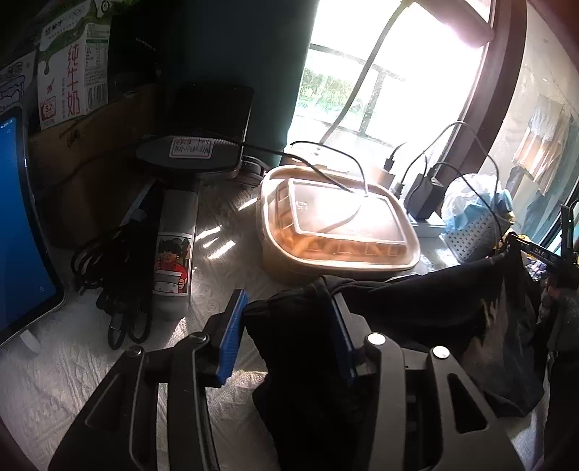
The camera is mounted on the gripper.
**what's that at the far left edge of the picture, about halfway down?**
it's a screen with a dark frame, showing bright blue.

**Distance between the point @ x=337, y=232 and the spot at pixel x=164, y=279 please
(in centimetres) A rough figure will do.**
14 cm

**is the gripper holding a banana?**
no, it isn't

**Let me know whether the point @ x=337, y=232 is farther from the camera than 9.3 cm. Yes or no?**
yes

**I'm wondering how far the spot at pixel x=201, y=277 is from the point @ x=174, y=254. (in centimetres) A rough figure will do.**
5 cm

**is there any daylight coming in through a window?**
yes, bright light is coming in through the window at the back.

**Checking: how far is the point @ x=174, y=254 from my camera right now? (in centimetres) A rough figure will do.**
14 cm

